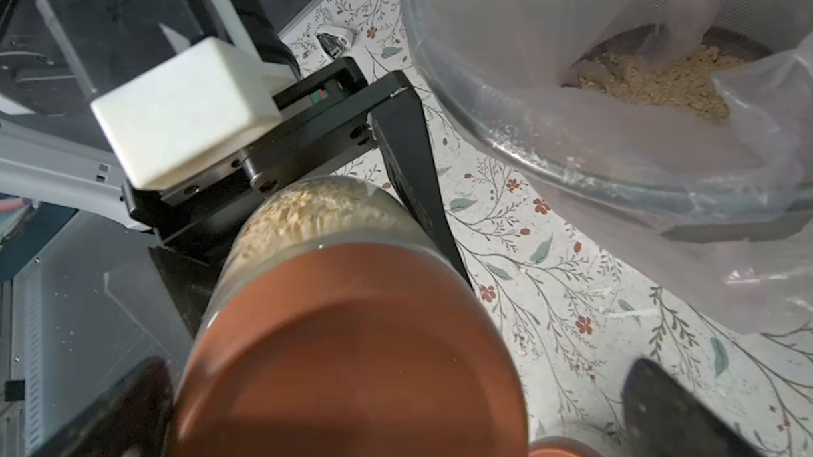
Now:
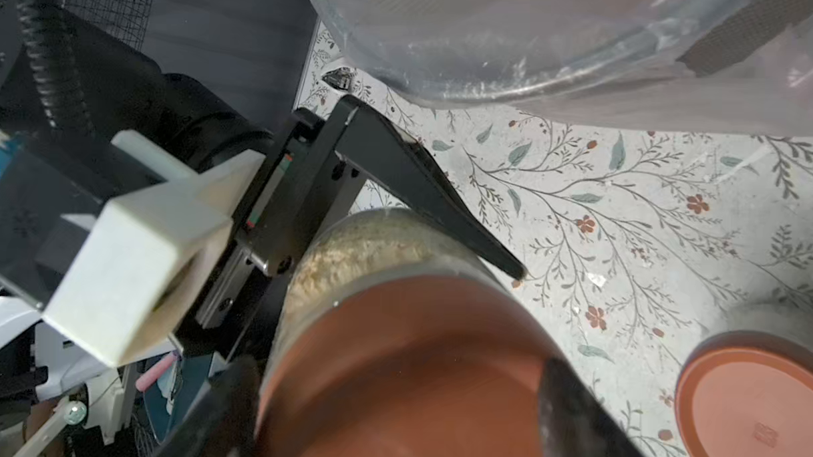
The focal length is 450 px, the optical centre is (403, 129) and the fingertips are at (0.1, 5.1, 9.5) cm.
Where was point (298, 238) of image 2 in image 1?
[290, 170]
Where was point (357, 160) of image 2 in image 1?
[385, 133]
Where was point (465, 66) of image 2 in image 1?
[526, 132]
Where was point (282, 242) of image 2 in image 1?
[280, 165]
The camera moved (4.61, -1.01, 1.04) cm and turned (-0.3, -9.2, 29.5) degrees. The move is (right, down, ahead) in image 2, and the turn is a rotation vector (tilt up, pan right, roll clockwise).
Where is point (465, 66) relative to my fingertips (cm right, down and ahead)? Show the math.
In image 1: (526, 132)
Lens distortion: small
Corrected for the turn = (526, 132) rotated by (0.3, 9.2, -29.5) degrees = (588, 46)
Parallax in x = 588 − 465 = 123 px
Pixels from centre = 588 − 403 = 185 px
Depth = (focal length × move right − pixels from centre × move ahead) ÷ parallax = (450 × 4.61 − 185 × 1.04) ÷ 123 = (2074.5 − 192.4) ÷ 123 = 1882.1 ÷ 123 = 15.3 cm
Right of the camera = (x − centre x) × depth ÷ focal length = (465 − 403) × 15.3 ÷ 450 = 2.1 cm
Down from the camera = (y − centre y) × depth ÷ focal length = (66 − 129) × 15.3 ÷ 450 = -2.1 cm
From the fingertips = (right, down, depth) − fingertips = (2.1, -2.1, 15.3) − (0.1, 5.1, 9.5) = (2.0, -7.2, 5.8) cm
Is that point where the fingertips would close? no
